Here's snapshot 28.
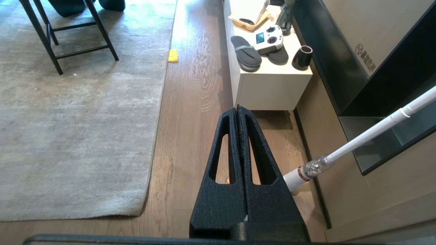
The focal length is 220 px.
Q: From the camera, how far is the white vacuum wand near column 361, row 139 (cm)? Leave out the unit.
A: 82
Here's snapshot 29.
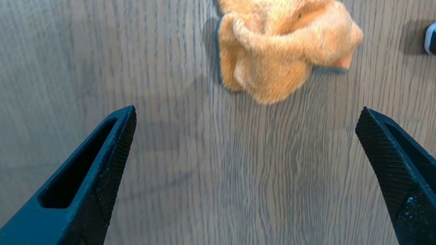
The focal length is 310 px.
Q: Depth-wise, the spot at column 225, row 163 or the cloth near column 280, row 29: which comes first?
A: cloth near column 280, row 29
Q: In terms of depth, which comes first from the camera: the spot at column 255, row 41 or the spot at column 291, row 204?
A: spot at column 255, row 41
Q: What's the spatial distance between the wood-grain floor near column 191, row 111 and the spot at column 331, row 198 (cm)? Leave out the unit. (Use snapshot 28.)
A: 94
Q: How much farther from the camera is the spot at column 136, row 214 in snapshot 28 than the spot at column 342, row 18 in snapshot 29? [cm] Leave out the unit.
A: 77
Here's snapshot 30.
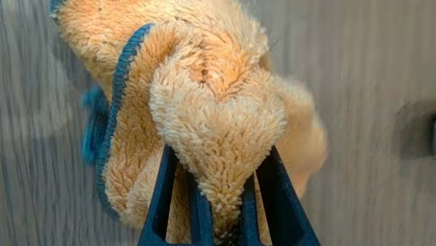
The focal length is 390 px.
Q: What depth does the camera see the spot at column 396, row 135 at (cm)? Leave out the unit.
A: 26
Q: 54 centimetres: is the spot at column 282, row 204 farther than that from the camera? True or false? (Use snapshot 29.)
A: False
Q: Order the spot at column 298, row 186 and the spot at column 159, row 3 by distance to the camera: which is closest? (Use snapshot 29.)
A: spot at column 159, row 3
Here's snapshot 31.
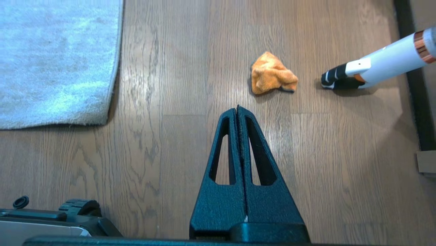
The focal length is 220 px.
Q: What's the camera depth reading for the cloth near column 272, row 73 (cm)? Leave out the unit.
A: 59
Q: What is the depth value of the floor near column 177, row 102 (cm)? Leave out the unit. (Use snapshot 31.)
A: 65
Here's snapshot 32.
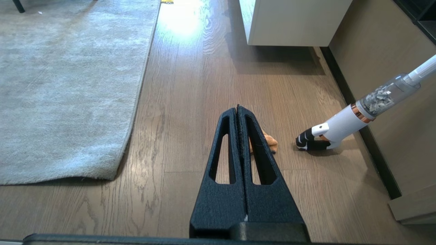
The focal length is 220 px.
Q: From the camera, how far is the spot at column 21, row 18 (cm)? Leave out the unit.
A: 118
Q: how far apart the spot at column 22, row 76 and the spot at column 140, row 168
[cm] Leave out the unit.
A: 72
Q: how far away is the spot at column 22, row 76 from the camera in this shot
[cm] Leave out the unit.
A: 95
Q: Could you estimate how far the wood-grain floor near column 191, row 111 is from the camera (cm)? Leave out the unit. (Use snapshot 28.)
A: 144
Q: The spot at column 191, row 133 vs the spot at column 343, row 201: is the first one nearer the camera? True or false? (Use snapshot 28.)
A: False
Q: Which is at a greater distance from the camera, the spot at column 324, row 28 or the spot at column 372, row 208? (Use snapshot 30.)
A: spot at column 372, row 208
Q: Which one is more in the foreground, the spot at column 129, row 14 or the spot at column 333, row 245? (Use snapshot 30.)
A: spot at column 129, row 14
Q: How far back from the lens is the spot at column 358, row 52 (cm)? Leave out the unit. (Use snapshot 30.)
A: 24
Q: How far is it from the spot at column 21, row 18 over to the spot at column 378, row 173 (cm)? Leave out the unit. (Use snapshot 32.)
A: 187
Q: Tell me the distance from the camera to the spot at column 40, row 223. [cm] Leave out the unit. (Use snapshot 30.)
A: 18
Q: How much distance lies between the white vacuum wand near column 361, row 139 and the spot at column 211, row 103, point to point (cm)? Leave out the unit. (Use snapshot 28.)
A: 92
